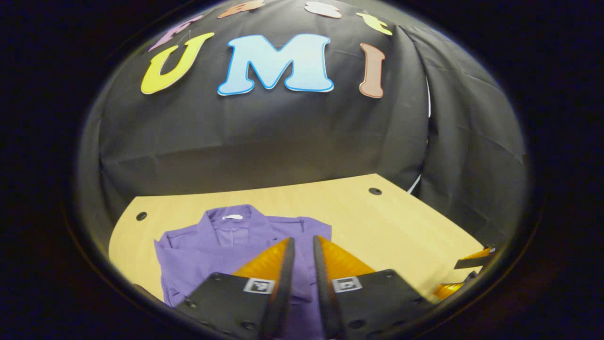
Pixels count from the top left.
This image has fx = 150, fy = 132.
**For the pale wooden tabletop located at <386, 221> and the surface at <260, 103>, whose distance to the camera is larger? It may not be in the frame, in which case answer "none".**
The surface at <260, 103>.

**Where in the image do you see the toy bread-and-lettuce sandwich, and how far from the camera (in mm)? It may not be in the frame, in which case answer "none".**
none

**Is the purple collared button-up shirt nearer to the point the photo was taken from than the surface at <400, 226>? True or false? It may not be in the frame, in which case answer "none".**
True.

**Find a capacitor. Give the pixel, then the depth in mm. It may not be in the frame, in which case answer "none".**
none

